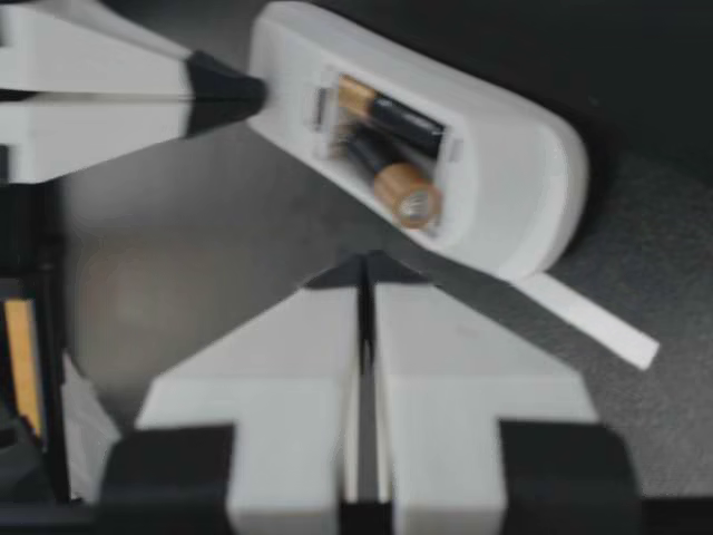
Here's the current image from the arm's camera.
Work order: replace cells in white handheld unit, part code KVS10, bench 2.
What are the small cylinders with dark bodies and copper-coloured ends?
They are batteries.
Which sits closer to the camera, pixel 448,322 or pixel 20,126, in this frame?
pixel 448,322
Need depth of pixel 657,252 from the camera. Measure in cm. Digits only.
17.4
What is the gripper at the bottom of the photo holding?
Nothing
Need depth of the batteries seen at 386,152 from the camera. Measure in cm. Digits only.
21.5
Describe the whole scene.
A white device with rounded ends lies on a dark surface with its battery compartment open, and one of the two batteries inside is tilted up out of place. A white gripper with dark fingertips reaches in from the bottom, and another white gripper with a dark tip comes in from the left, near the device.
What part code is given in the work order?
KVS10
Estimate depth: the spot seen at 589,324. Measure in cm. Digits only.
19.5
